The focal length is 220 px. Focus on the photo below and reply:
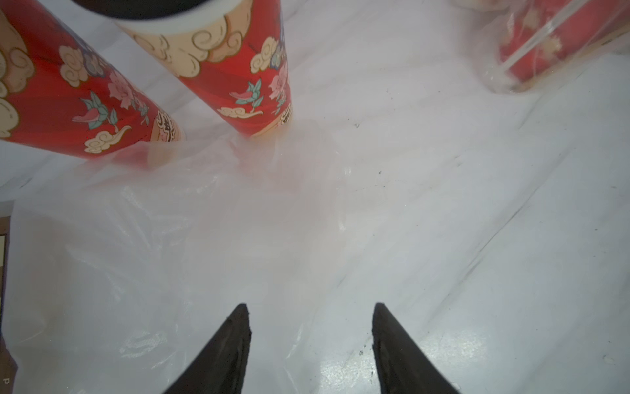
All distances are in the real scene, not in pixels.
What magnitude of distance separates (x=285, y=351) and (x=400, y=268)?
0.130 m

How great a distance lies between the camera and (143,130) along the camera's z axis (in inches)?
7.00

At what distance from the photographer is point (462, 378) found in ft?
0.643

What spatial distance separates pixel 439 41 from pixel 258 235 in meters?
0.274

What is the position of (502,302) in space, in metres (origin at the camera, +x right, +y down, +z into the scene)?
(0.175, 0.095, 0.203)

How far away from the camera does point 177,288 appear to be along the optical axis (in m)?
0.216

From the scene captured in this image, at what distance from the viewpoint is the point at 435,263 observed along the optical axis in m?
0.210

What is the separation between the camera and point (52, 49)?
111 mm

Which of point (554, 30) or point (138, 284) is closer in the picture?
point (554, 30)

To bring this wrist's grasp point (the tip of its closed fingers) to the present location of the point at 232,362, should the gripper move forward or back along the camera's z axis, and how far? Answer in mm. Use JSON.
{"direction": "back", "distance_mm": 19}

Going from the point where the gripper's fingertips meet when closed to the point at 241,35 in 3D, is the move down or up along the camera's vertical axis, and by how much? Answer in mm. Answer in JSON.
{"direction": "up", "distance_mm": 115}

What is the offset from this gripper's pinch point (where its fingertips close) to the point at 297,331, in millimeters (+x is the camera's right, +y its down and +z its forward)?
(-13, 72, 112)

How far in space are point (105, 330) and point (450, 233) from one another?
345mm

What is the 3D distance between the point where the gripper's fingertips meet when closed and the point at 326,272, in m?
0.120

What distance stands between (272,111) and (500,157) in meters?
0.226

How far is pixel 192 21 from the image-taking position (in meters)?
0.081

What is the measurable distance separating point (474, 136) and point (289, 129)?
0.189 m

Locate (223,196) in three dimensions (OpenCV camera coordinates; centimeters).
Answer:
(-9.0, 0.5, 22.7)

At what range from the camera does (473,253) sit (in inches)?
8.25

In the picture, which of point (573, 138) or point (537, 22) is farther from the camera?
point (573, 138)

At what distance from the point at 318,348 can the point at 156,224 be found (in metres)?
0.197

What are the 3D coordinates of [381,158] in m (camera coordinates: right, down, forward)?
(0.070, -0.032, 0.225)

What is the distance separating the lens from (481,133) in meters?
0.225

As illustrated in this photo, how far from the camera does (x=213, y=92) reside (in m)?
0.125
